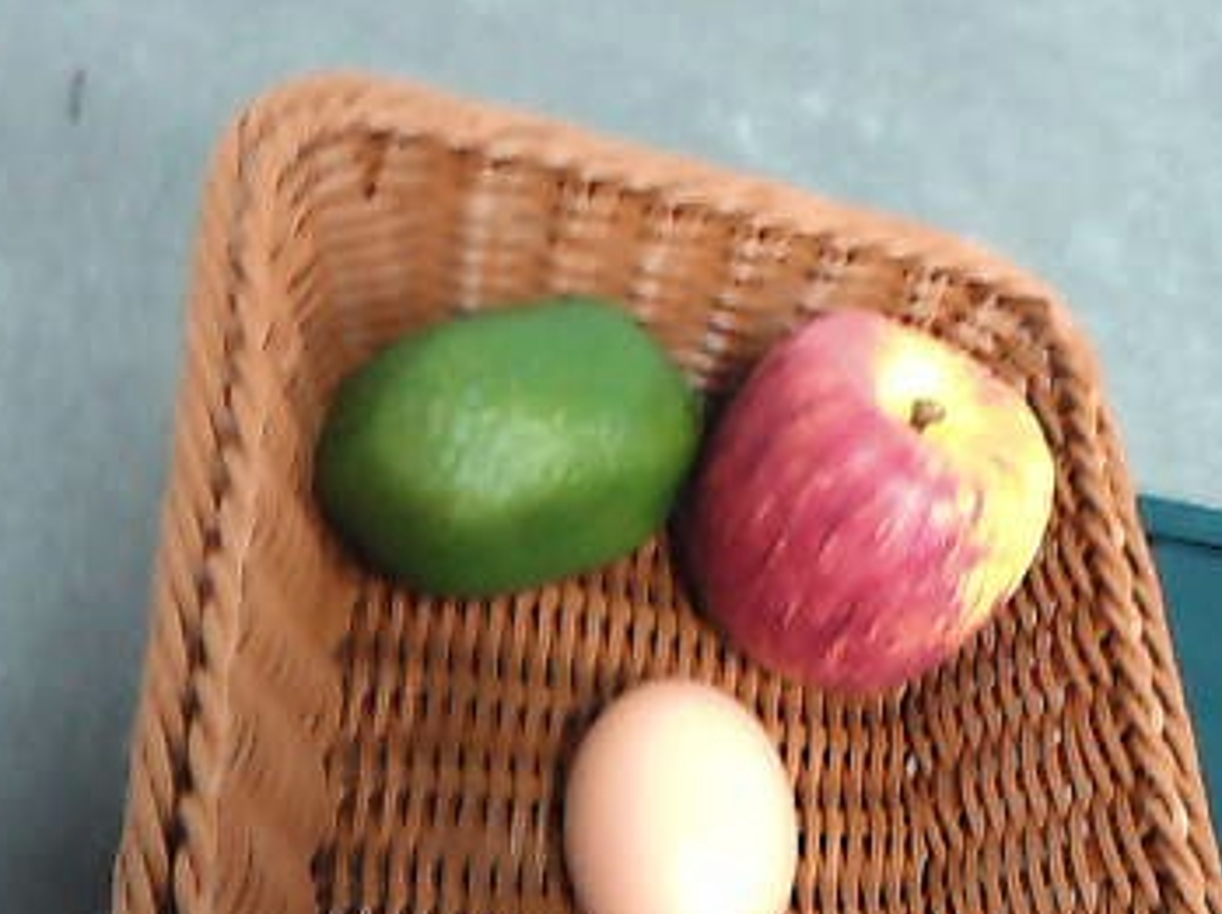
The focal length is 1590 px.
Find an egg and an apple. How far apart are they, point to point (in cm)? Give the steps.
Egg: pixel (684, 800), depth ≈ 28.4 cm
Apple: pixel (870, 509), depth ≈ 29.8 cm
Offset across the image ≈ 6.4 cm
Depth offset = 29.8 - 28.4 = 1.4 cm
Distance = √(offset across the image² + depth offset²) = √(6.4² + 1.4²) = 6.6 cm
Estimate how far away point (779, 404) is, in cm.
30.7
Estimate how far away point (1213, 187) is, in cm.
53.7
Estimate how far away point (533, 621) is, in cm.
33.6
